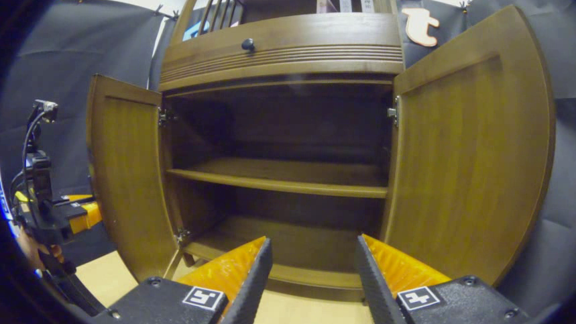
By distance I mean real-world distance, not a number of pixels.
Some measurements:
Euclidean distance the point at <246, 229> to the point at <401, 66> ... 68.3 centimetres
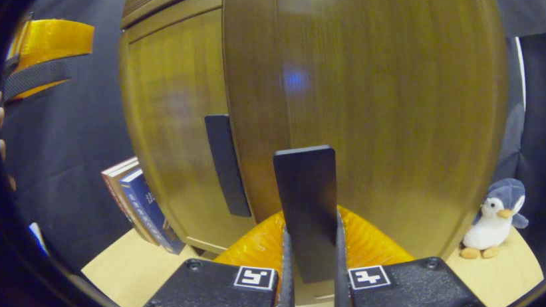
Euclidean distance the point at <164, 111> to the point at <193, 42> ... 11.4 centimetres
